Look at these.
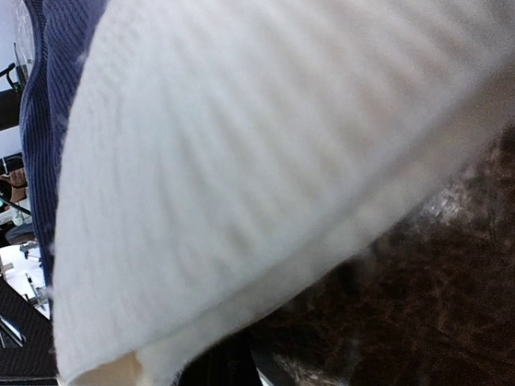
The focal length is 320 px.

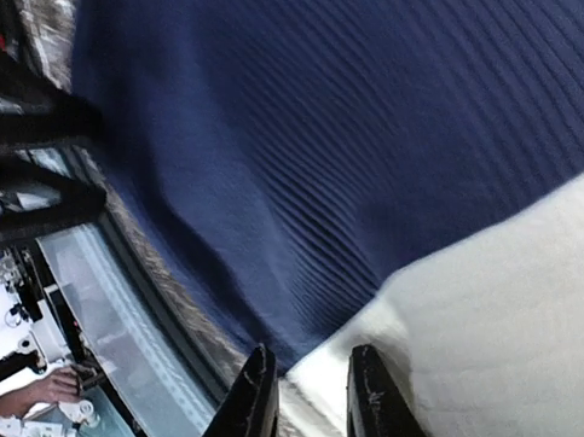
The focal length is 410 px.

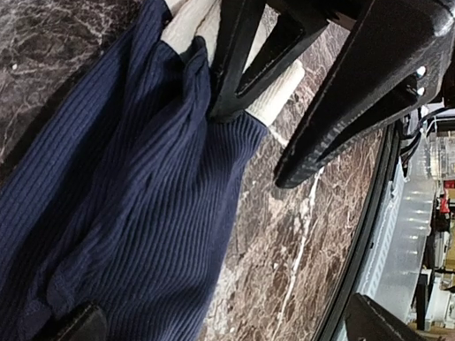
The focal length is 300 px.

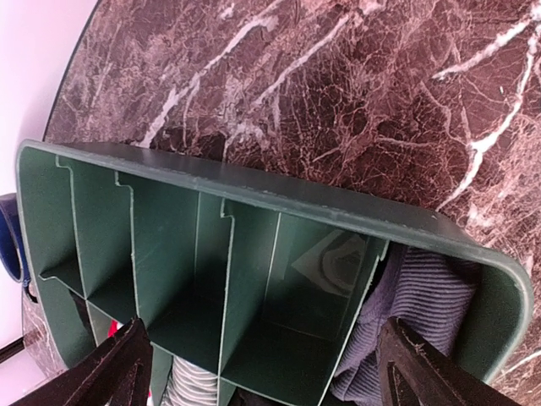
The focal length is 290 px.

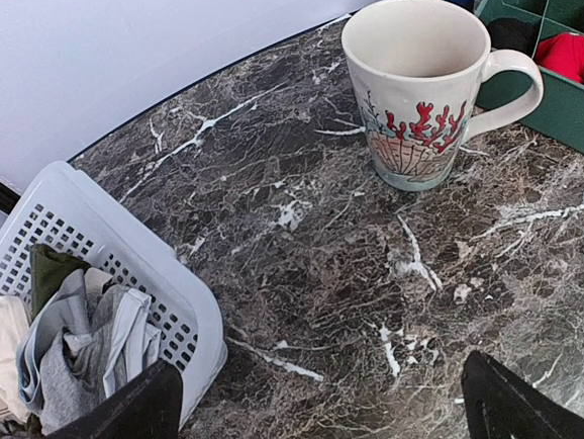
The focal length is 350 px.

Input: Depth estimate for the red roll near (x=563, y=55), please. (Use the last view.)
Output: About 25.5 cm
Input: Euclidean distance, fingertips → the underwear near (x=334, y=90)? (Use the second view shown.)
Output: About 7.0 cm
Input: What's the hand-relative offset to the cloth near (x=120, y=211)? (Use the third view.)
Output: Left 3.1 cm, then up 3.9 cm, then forward 0.9 cm
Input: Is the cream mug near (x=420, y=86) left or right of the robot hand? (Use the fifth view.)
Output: Right
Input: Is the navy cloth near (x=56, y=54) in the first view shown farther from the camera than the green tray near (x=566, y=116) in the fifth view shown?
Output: No
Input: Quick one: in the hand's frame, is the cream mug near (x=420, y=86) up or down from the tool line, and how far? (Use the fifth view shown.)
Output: Up 7.1 cm
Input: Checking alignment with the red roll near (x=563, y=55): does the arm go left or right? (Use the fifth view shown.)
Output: Right
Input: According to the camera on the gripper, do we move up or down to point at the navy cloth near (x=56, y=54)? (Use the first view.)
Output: Up
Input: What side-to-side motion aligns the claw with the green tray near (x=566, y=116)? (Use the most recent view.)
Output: Right 22.2 cm
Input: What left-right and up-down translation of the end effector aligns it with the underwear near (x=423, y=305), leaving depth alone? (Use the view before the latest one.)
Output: Right 6.6 cm, then up 0.4 cm
